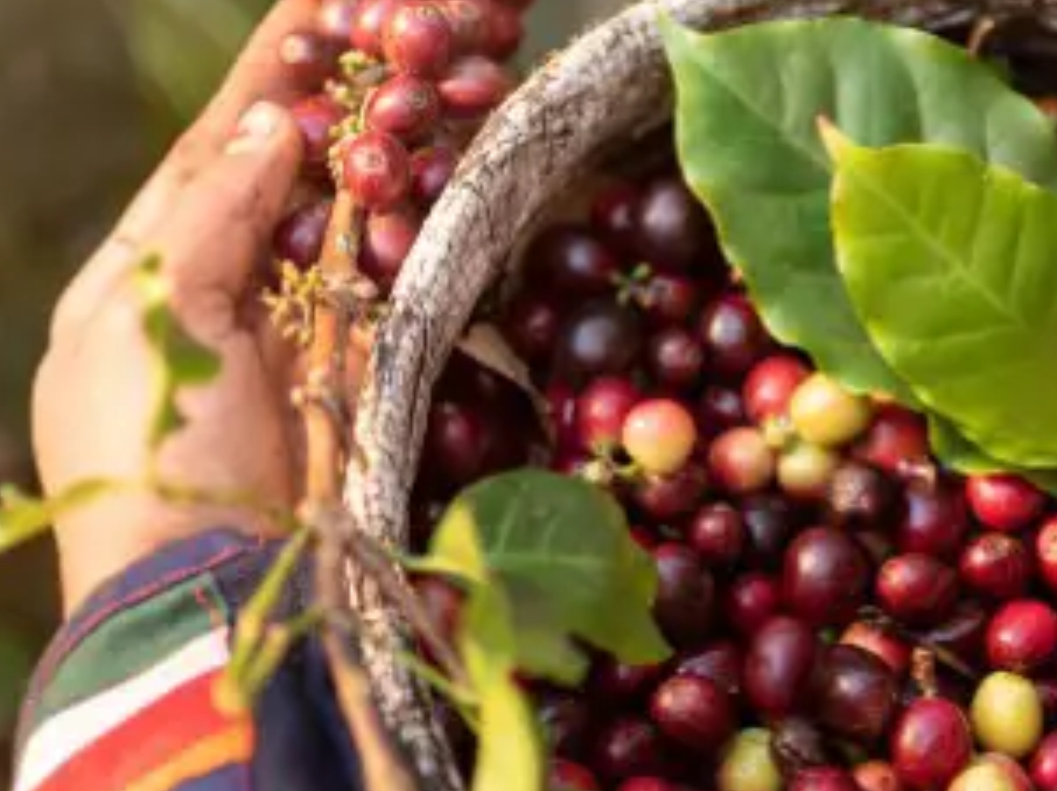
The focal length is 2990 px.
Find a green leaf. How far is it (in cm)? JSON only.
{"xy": [792, 166], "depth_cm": 60.4}
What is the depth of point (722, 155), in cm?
59.7
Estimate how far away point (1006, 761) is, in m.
0.620
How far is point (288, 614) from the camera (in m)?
0.545
